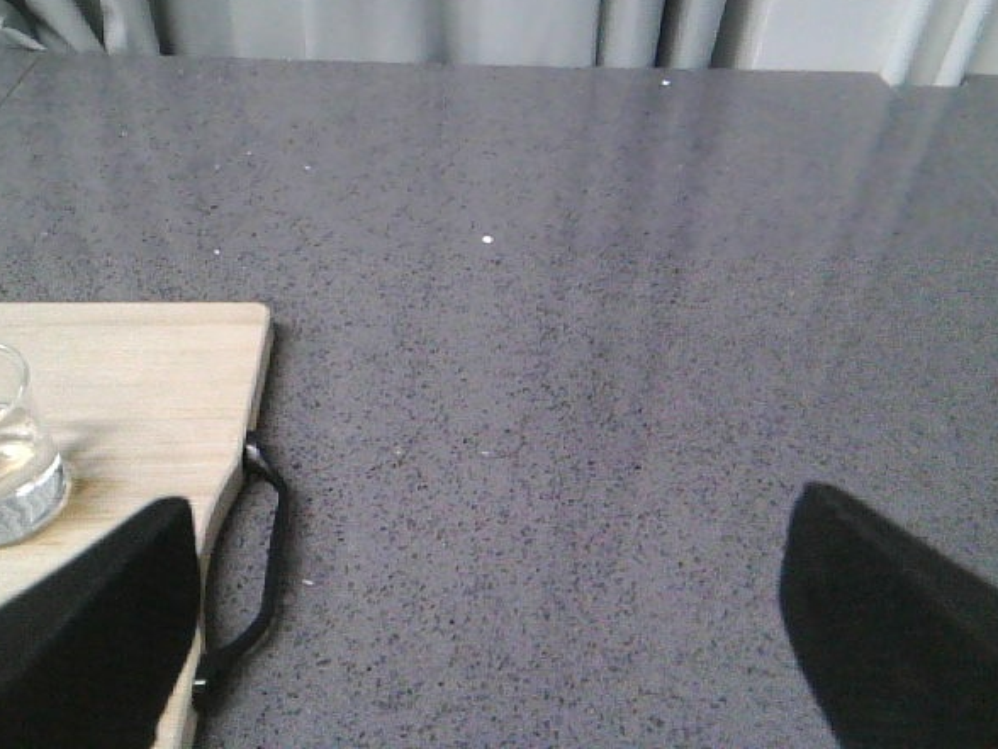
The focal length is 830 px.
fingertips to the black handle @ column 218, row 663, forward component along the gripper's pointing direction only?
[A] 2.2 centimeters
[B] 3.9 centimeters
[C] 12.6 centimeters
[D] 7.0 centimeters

[C] 12.6 centimeters

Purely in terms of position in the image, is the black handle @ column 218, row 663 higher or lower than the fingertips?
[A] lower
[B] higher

[A] lower

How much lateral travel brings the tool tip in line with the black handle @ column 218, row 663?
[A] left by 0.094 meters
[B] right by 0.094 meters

[A] left by 0.094 meters

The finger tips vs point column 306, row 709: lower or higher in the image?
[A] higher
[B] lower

[A] higher

